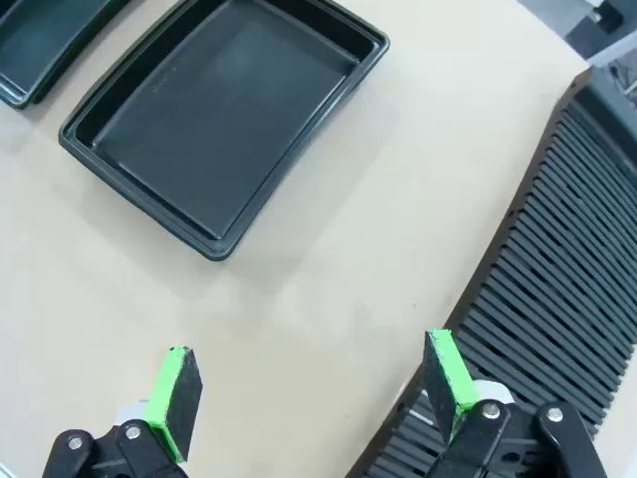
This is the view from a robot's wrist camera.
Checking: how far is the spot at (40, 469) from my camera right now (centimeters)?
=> 19.9 centimeters
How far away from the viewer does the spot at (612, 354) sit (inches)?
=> 10.2 inches
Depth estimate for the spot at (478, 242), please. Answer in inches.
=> 10.7 inches
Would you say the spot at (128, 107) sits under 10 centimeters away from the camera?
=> no
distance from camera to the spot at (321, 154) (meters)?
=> 0.261 meters
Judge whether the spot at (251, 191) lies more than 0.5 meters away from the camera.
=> no
